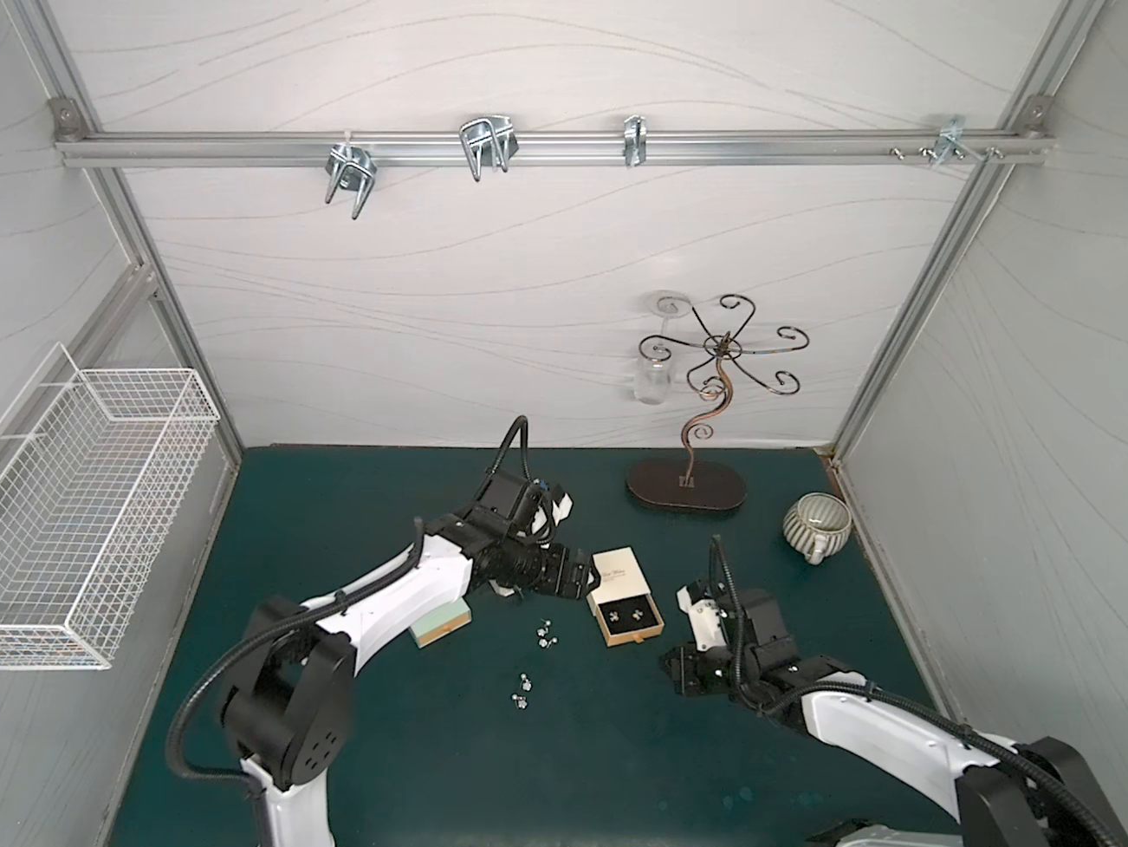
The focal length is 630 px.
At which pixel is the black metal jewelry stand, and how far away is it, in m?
(686, 483), 1.172 m
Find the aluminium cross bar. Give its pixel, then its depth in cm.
(1001, 150), 80.8 cm
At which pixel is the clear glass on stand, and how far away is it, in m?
(651, 379), 1.063 m
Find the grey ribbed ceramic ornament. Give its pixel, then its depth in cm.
(819, 523), 111.3 cm
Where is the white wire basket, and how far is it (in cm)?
(43, 550), 69.5 cm
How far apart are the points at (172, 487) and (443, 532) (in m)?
0.328
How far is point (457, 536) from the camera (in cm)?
66.6
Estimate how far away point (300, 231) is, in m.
0.922
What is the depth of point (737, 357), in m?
0.927
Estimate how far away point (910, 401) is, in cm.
108.3
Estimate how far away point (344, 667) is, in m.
0.476
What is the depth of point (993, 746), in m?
0.482
